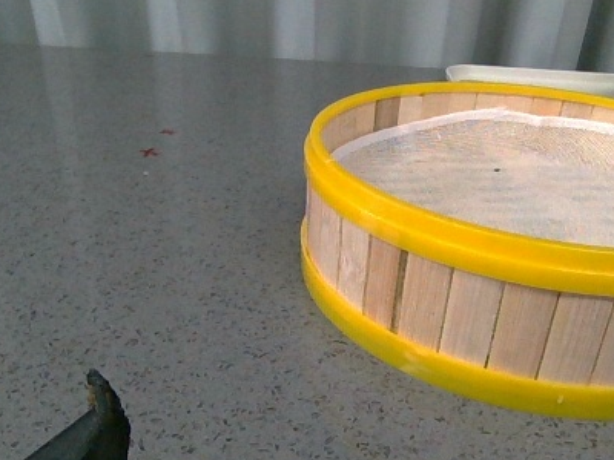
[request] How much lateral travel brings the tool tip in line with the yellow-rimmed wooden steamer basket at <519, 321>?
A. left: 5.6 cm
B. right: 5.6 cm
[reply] B. right: 5.6 cm
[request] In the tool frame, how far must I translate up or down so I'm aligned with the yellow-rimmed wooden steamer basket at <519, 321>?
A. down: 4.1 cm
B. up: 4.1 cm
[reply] A. down: 4.1 cm
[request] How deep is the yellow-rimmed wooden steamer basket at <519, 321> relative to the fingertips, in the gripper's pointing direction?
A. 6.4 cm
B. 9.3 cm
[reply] B. 9.3 cm
